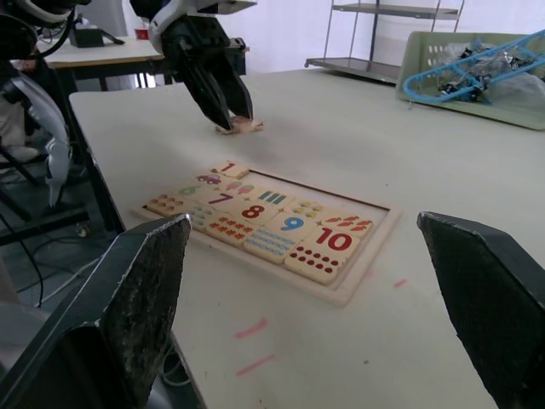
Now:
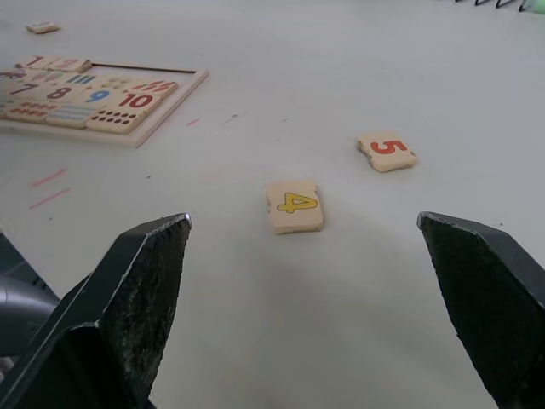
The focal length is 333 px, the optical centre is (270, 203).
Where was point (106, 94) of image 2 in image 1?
[300, 223]
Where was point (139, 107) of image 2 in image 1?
[339, 251]
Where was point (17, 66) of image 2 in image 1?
[213, 170]
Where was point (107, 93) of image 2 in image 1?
[301, 222]
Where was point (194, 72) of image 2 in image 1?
[388, 210]
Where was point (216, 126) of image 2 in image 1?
[433, 299]
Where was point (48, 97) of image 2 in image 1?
[243, 215]
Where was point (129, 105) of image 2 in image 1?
[328, 244]
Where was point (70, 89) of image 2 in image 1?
[263, 209]
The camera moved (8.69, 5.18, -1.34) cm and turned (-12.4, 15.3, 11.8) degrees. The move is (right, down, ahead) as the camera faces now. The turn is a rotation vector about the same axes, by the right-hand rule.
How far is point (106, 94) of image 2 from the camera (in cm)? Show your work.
In image 1: (300, 223)
Lens distortion: small
Corrected for the turn = (300, 223) rotated by (12.4, -15.3, -11.8) degrees = (206, 153)
Parallax in x = 206 − 106 = 100 px
Pixels from centre = 206 − 270 = -64 px
Depth = (focal length × move right − pixels from centre × move ahead) / parallax = (333 × 8.69 − (-64) × (-1.34)) / 100 = (2893.77 − 85.76) / 100 = 2808.01 / 100 = 28.1 cm
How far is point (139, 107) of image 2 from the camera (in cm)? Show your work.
In image 1: (339, 251)
Lens distortion: small
Corrected for the turn = (339, 251) rotated by (12.4, -15.3, -11.8) degrees = (250, 173)
Parallax in x = 250 − 139 = 111 px
Pixels from centre = 250 − 270 = -20 px
Depth = (focal length × move right − pixels from centre × move ahead) / parallax = (333 × 8.69 − (-20) × (-1.34)) / 111 = (2893.77 − 26.8) / 111 = 2866.97 / 111 = 25.8 cm
